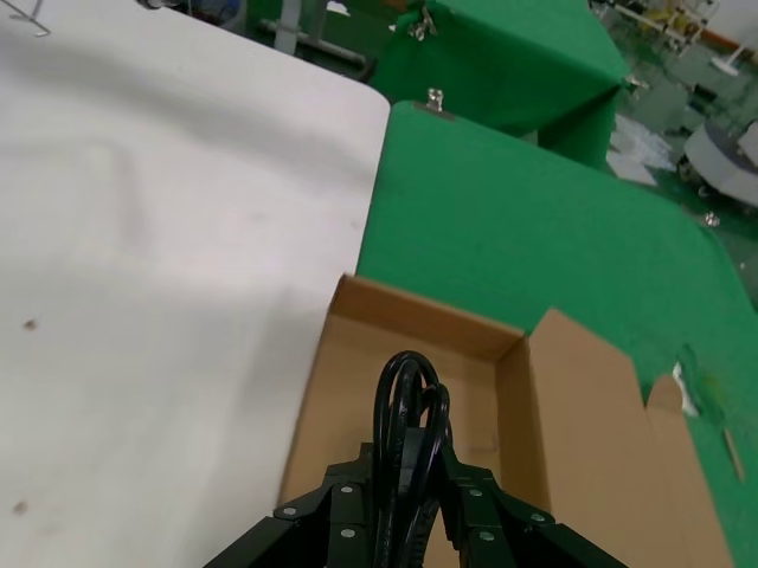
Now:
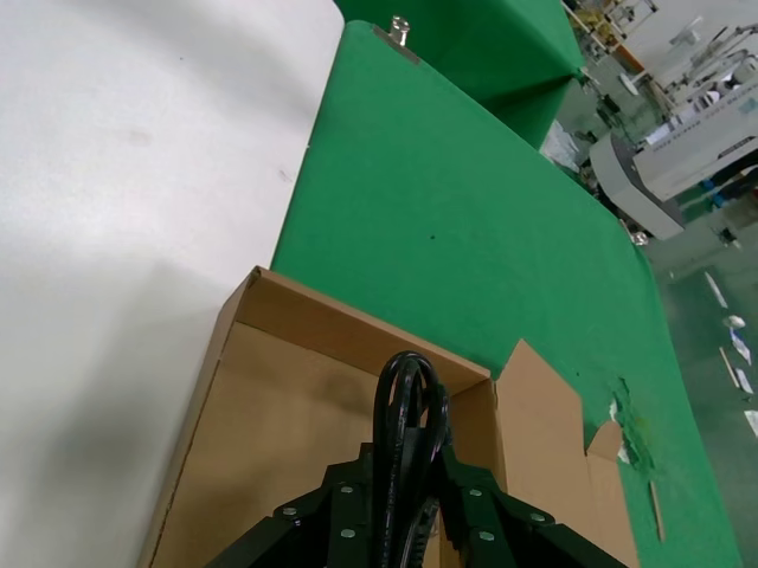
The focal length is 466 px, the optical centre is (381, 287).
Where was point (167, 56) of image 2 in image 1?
[271, 164]
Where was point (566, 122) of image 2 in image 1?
[654, 124]
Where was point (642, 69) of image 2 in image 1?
[737, 46]
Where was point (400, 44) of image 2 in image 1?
[438, 110]
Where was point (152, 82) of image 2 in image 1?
[265, 182]
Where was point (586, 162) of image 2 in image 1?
[683, 159]
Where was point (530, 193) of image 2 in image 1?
[572, 200]
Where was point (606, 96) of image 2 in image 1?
[697, 86]
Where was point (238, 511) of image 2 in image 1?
[348, 429]
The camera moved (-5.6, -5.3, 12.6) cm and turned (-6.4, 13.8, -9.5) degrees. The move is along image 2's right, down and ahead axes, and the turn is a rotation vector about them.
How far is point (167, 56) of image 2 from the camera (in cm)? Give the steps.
Match in image 1: (271, 164)
Lens distortion: small
Without the rotation = (271, 164) rotated by (6.4, -13.8, 9.5) degrees = (166, 63)
Disparity in y = 63 - 56 = 7 px, too small to triangulate
Estimated depth: about 35.0 cm
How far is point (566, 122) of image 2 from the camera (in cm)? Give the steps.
Match in image 1: (654, 124)
Lens distortion: small
Without the rotation = (654, 124) rotated by (6.4, -13.8, 9.5) degrees = (552, 121)
Disparity in x = 552 - 566 = -14 px
Pixels from centre = 552 - 381 = 171 px
Depth = (focal length * move right - pixels from centre * move ahead) / disparity = (466 * (-5.6) - 171 * 12.6) / (-14) = (-2609.6 - 2154.6) / (-14) = -4764.2 / (-14) = 340.3 cm
